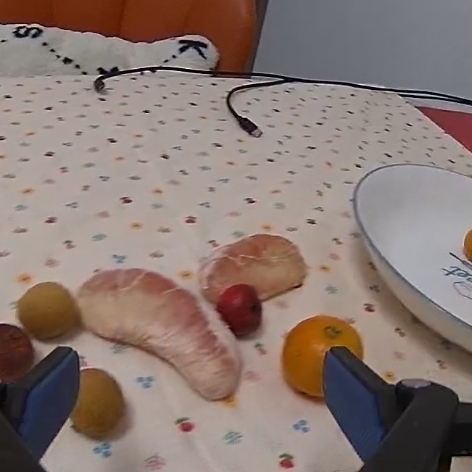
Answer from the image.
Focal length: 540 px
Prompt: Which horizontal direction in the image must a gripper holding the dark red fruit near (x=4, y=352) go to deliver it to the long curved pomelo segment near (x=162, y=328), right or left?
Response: Right.

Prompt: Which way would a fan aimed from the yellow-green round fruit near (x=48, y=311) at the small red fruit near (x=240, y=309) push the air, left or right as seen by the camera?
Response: Right.

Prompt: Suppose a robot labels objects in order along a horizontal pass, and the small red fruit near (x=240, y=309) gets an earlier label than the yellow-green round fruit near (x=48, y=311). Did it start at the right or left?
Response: Right.

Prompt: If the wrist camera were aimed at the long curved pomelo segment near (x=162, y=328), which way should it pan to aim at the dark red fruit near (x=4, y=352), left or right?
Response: Left.

